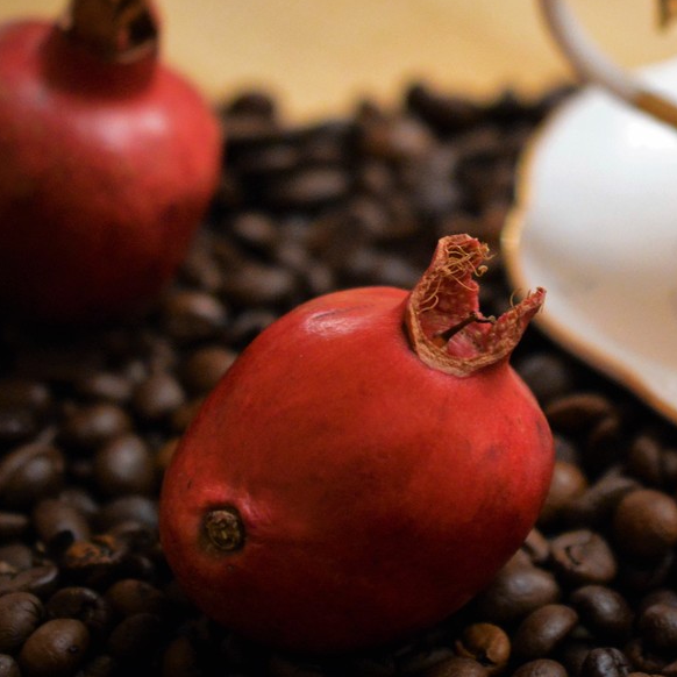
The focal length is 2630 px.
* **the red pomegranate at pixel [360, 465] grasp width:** 2.1 in
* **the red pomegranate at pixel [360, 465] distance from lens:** 11.8 in
